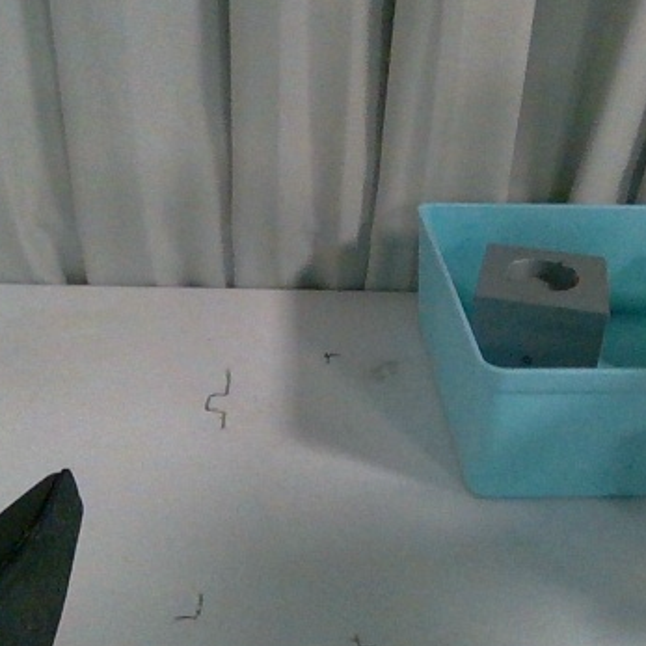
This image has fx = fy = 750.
- TCP lateral offset to the blue box at 632,425: 18.1 cm to the right
- remaining gripper advance to the blue box at 632,425: 25.8 cm
